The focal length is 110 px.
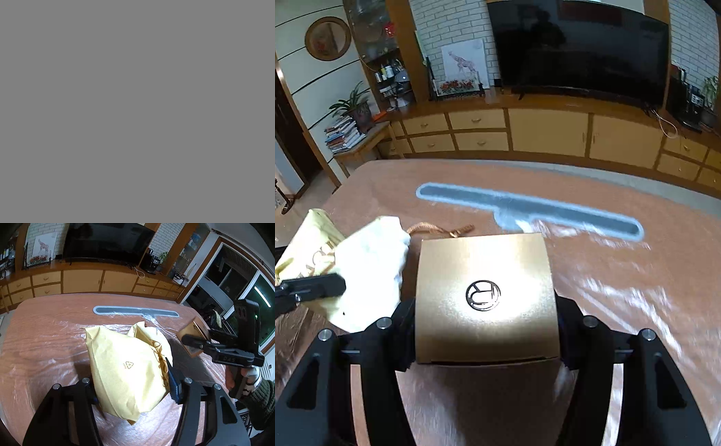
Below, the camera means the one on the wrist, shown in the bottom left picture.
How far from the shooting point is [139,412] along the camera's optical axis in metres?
0.062

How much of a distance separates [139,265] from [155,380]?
212.2cm

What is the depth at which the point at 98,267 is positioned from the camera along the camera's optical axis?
3.704 feet

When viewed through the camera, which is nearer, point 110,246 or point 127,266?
point 110,246

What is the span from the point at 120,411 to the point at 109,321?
6.98 inches

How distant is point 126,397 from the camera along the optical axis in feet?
0.206

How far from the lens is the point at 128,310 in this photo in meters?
0.258

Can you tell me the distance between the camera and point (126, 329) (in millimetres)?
216

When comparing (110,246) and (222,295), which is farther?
(222,295)

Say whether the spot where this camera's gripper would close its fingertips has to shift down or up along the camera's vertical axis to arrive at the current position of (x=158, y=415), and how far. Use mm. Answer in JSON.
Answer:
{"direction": "down", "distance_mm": 92}

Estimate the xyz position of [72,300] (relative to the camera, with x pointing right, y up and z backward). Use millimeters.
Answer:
(-150, 80, -207)

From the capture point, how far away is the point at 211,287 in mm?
2725

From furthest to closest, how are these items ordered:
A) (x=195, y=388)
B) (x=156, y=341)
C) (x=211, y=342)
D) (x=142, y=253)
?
(x=142, y=253)
(x=211, y=342)
(x=156, y=341)
(x=195, y=388)

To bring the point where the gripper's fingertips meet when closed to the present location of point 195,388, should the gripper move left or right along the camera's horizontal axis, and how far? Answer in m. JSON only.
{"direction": "right", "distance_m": 0.044}

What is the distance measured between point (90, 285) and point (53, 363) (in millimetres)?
1501

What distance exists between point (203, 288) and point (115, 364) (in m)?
4.175

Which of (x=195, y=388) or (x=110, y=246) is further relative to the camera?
(x=110, y=246)

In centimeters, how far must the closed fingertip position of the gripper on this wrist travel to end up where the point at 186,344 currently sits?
9.9

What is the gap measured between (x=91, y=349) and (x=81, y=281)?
4.943ft

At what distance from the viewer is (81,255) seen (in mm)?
977

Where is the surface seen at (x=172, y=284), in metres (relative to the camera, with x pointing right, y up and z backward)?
(0.789, 1.112, -2.020)

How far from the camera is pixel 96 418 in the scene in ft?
0.324

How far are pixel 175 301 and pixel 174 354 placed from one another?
8.947 feet

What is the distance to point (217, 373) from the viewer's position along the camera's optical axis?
0.821 feet

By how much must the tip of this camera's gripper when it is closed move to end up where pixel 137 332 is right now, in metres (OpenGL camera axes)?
(0.002, 0.037, -0.003)

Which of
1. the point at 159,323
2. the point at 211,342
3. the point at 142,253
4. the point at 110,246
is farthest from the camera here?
the point at 142,253

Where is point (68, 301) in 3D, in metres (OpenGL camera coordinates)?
(-0.158, 0.078, -0.200)
